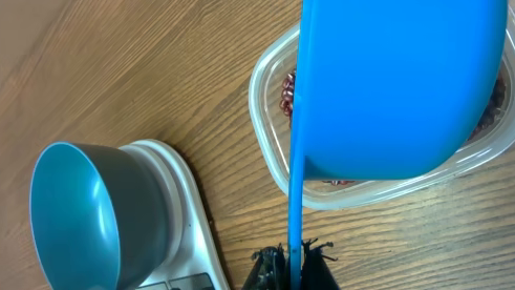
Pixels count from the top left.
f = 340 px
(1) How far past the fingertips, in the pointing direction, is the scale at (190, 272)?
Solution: about 19.5cm
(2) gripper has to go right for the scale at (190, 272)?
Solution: no
